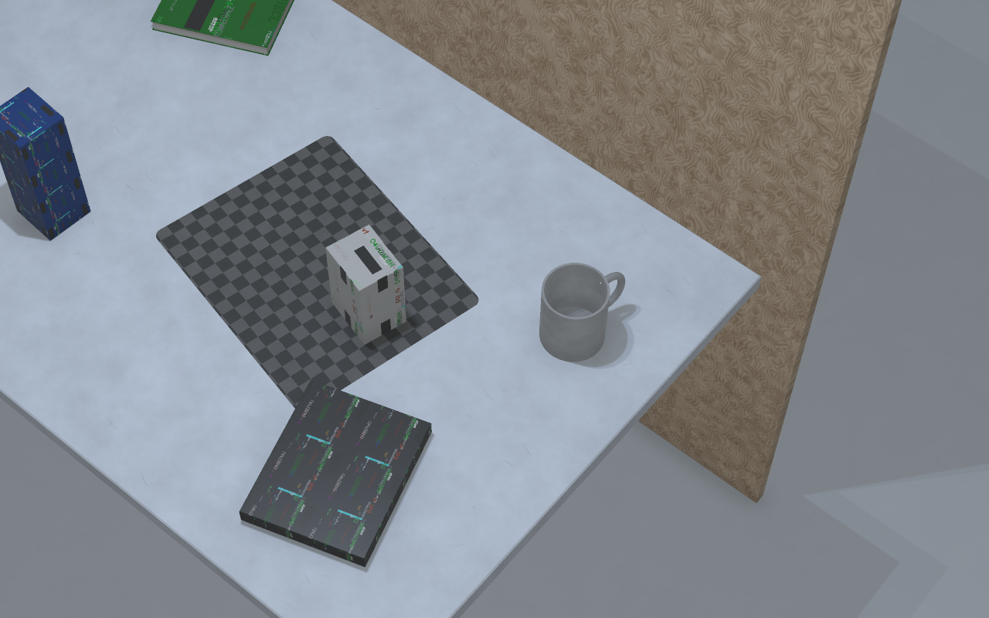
how far away is the mug located at column 576, row 300 from the spot at column 357, row 256
Report lengths in meters.
About 0.29 metres.

what is distance of the box located at column 366, row 283 to the camera
Report lengths in meters.
About 2.22 metres.

Is the distance from the camera to the spot at column 512, row 19 smaller than the distance from the camera to the spot at column 395, row 501?
Nope.

How far away from the viewer does the mug located at column 576, row 300 sit, in meters?
About 2.33 metres.

what depth is the spot at column 236, row 594 at
Report lengths in meters.
About 3.07 metres.

